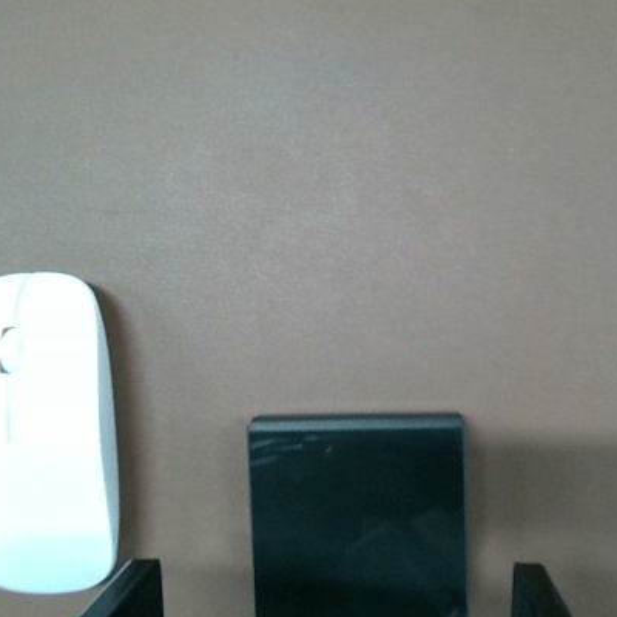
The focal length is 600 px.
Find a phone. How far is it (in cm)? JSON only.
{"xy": [360, 537], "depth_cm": 19.6}
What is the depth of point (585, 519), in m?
0.21
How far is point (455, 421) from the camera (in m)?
0.20
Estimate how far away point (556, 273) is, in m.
0.20
